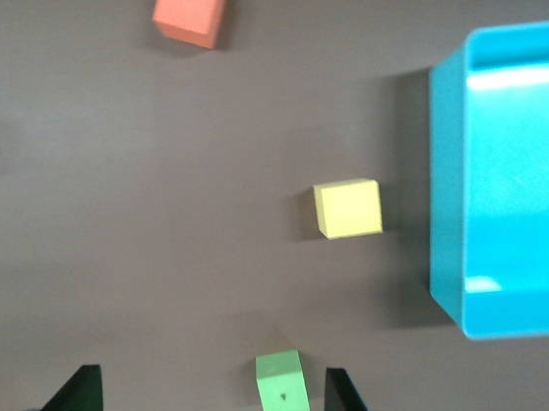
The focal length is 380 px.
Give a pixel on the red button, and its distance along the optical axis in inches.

No red button in this image.

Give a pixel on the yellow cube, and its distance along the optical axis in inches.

column 348, row 206, 17.2 inches

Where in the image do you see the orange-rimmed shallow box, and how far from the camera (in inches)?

Orange-rimmed shallow box not found.

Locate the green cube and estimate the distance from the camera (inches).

column 281, row 384, 19.3 inches

